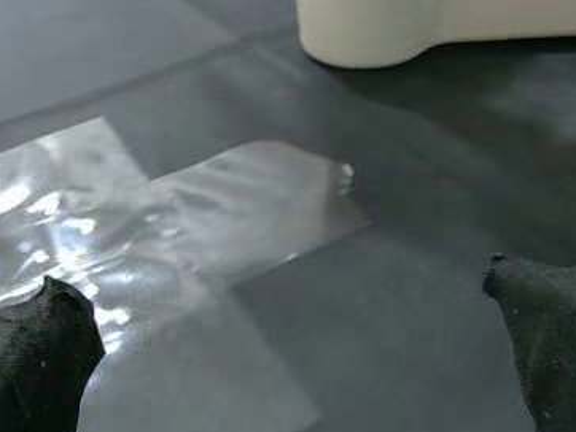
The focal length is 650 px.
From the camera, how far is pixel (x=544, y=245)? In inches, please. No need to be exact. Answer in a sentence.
The camera sees pixel (x=544, y=245) at a depth of 8 inches.
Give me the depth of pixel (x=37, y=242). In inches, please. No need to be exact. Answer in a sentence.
The depth of pixel (x=37, y=242) is 8 inches.
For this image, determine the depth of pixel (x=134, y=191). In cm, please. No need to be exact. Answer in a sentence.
The range from the camera to pixel (x=134, y=191) is 22 centimeters.
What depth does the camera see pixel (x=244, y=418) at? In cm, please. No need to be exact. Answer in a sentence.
From where the picture was taken, pixel (x=244, y=418) is about 16 centimeters away.
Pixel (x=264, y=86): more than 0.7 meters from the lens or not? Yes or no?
no
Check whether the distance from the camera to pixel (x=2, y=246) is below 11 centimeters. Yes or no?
no
